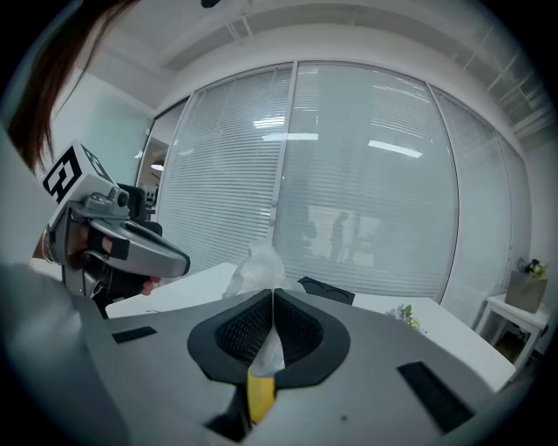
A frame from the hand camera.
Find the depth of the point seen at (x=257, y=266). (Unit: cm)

12.2 cm

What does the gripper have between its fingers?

It seems to have a whitish, translucent item with a yellow part at the lower end between its fingers.

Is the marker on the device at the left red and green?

No, it's black and white.

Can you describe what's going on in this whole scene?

A fisheye view looks out over a gripper with dark textured fingers in a bright white room, with a white table ahead. Tall glass panels with blinds behind them line the background. On the left, a hand holds another grey and white device with a black-and-white marker on it, and a small table with a planter stands at the right.

